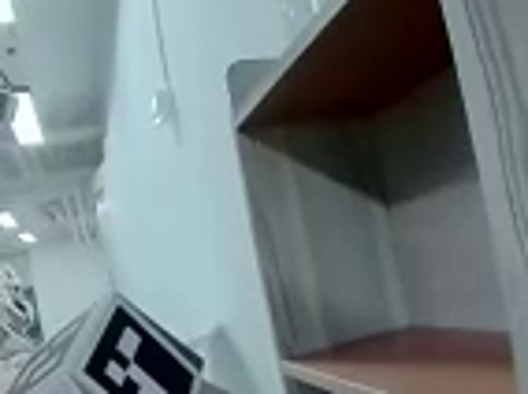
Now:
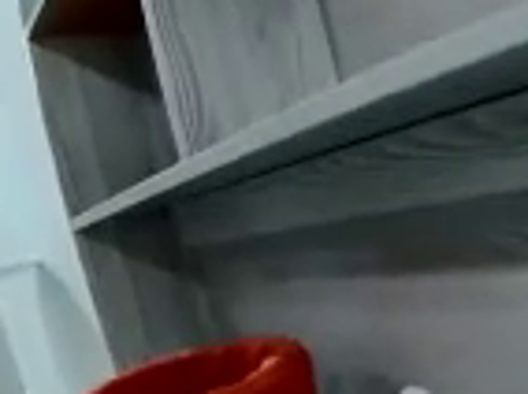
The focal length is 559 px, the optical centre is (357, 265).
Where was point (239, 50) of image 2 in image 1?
out of view
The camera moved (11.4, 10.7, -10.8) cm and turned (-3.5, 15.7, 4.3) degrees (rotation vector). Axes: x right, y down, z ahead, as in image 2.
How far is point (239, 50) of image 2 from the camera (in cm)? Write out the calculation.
Match in image 1: out of view, so can't triangulate
Depth ≈ 34.0 cm
